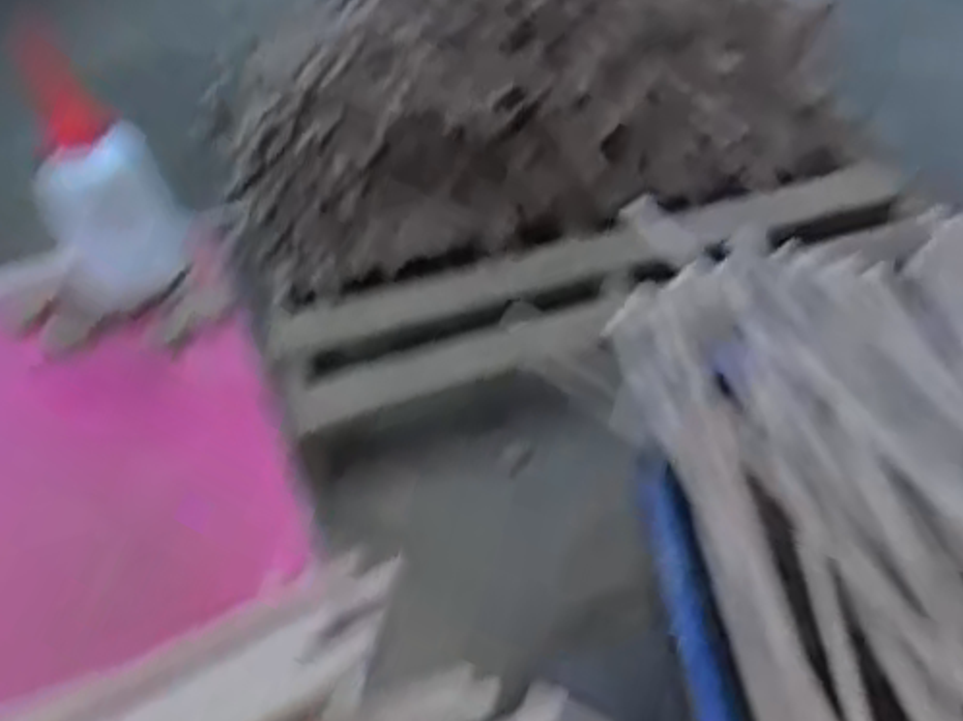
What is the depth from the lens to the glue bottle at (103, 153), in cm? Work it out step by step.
Edges: (35, 24), (111, 316)
Actual size parallel to the image plane ≈ 18.1 cm
Size in pixels = √((111 - 35)² + (316 - 24)²) = 302 px
Focal length ≈ 1180 px
Distance from the camera = focal length × actual size / size in pixels = 1180 × 18.1 / 302 = 70.7 cm
